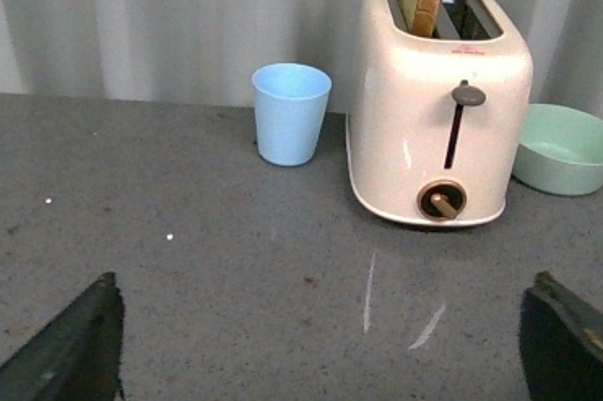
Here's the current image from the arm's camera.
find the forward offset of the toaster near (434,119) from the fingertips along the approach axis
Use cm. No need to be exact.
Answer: Around 38 centimeters
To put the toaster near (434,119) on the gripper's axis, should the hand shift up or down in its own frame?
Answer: Down
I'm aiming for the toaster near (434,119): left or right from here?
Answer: Right
